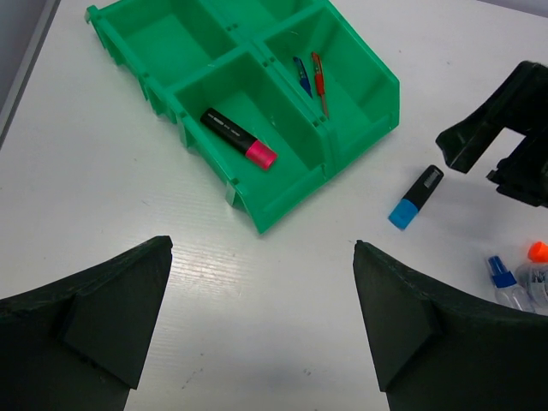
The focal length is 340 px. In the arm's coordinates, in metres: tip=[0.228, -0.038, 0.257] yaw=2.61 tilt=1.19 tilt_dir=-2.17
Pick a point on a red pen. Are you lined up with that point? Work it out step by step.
Red pen: pixel (320, 83)
Where the gripper would land if it went straight down: (232, 286)
Gap right in the image ≈ 0.107 m
Gap up in the image ≈ 0.274 m
Image right, in the arm's axes = (cos(yaw), sin(yaw)) = (cos(2.61), sin(2.61)) = (-0.862, 0.507)
Image up, in the arm's axes = (-sin(yaw), cos(yaw)) = (-0.507, -0.862)
Move = gap right * image right + gap up * image up = 0.107 * (-0.862, 0.507) + 0.274 * (-0.507, -0.862) = (-0.231, -0.182) m
Goal = tip + move = (0.228, -0.038) + (-0.231, -0.182) = (-0.003, -0.220) m
Distance to move = sqrt((-0.231)^2 + (-0.182)^2) = 0.294 m
Lined up (within 0.02 m)? 0.294 >= 0.02, so no
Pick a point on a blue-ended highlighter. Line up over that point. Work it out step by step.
Blue-ended highlighter: pixel (419, 193)
Where the gripper would land if it went straight down: (232, 286)
Gap right in the image ≈ 0.238 m
Gap up in the image ≈ 0.122 m
Image right, in the arm's axes = (cos(yaw), sin(yaw)) = (cos(2.61), sin(2.61)) = (-0.862, 0.507)
Image up, in the arm's axes = (-sin(yaw), cos(yaw)) = (-0.507, -0.862)
Move = gap right * image right + gap up * image up = 0.238 * (-0.862, 0.507) + 0.122 * (-0.507, -0.862) = (-0.267, 0.016) m
Goal = tip + move = (0.228, -0.038) + (-0.267, 0.016) = (-0.039, -0.022) m
Distance to move = sqrt((-0.267)^2 + 0.016^2) = 0.267 m
Lined up to begin with (within 0.02 m)? 0.267 >= 0.02, so no
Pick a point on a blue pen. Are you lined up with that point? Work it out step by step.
Blue pen: pixel (297, 62)
Where the gripper would land if it went straight down: (232, 286)
Gap right in the image ≈ 0.074 m
Gap up in the image ≈ 0.302 m
Image right, in the arm's axes = (cos(yaw), sin(yaw)) = (cos(2.61), sin(2.61)) = (-0.862, 0.507)
Image up, in the arm's axes = (-sin(yaw), cos(yaw)) = (-0.507, -0.862)
Move = gap right * image right + gap up * image up = 0.074 * (-0.862, 0.507) + 0.302 * (-0.507, -0.862) = (-0.217, -0.223) m
Goal = tip + move = (0.228, -0.038) + (-0.217, -0.223) = (0.011, -0.261) m
Distance to move = sqrt((-0.217)^2 + (-0.223)^2) = 0.311 m
Lined up (within 0.02 m)? 0.311 >= 0.02, so no
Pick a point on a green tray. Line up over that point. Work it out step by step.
Green tray: pixel (199, 55)
Where the gripper would land if it went straight down: (232, 286)
Gap right in the image ≈ -0.060 m
Gap up in the image ≈ 0.305 m
Image right, in the arm's axes = (cos(yaw), sin(yaw)) = (cos(2.61), sin(2.61)) = (-0.862, 0.507)
Image up, in the arm's axes = (-sin(yaw), cos(yaw)) = (-0.507, -0.862)
Move = gap right * image right + gap up * image up = -0.060 * (-0.862, 0.507) + 0.305 * (-0.507, -0.862) = (-0.103, -0.293) m
Goal = tip + move = (0.228, -0.038) + (-0.103, -0.293) = (0.125, -0.331) m
Distance to move = sqrt((-0.103)^2 + (-0.293)^2) = 0.311 m
Lined up to begin with (within 0.02 m)? 0.311 >= 0.02, so no
